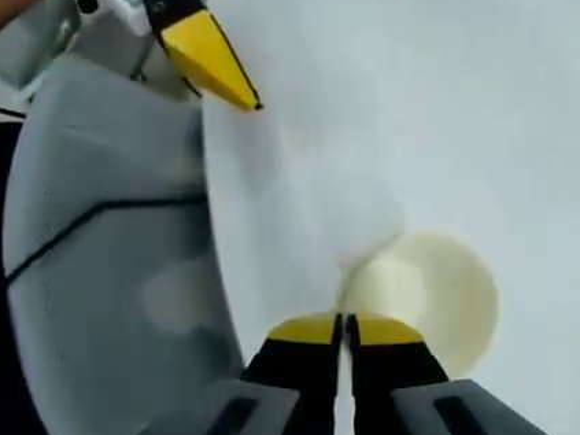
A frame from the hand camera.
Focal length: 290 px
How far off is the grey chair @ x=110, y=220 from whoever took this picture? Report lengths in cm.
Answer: 20 centimeters.
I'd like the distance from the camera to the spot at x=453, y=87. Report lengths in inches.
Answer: 9 inches.
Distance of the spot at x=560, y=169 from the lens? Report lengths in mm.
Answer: 205 millimeters.
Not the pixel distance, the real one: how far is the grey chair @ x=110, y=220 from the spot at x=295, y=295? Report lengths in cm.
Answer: 16 centimeters.
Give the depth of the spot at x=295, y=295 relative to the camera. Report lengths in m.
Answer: 0.24 meters.
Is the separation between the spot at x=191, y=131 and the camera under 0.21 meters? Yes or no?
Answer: No.
